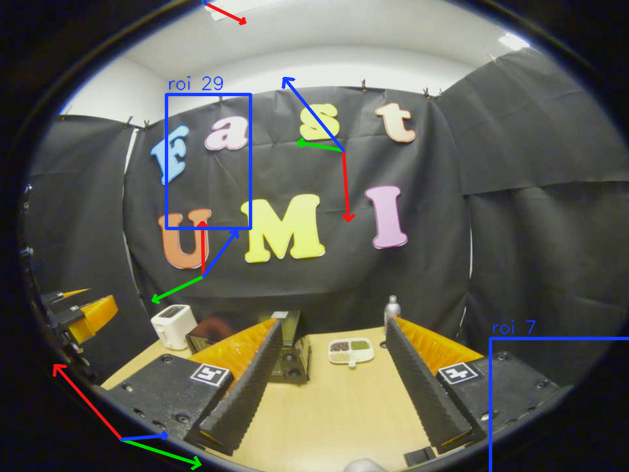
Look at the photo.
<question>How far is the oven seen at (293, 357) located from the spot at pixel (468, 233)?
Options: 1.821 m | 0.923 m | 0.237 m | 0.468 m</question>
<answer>0.923 m</answer>
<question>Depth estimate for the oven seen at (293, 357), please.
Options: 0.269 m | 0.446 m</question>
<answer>0.446 m</answer>
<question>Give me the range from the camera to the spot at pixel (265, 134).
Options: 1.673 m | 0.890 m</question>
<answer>0.890 m</answer>
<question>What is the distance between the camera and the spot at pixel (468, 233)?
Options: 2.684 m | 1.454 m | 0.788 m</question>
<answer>0.788 m</answer>
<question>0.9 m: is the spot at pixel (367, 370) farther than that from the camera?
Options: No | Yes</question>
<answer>No</answer>
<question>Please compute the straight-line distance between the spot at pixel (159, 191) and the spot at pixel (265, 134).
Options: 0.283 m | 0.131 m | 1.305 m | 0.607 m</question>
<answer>0.607 m</answer>
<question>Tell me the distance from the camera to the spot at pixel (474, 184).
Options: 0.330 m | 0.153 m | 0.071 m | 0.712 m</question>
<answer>0.712 m</answer>
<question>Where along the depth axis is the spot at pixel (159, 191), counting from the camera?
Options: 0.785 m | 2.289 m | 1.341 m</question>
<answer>0.785 m</answer>
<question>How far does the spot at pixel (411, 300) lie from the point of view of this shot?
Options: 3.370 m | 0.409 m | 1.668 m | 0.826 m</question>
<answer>0.826 m</answer>
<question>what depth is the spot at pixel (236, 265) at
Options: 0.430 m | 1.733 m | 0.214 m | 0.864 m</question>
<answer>0.864 m</answer>
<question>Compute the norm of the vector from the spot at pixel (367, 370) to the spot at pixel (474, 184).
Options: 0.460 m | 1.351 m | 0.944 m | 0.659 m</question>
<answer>0.944 m</answer>
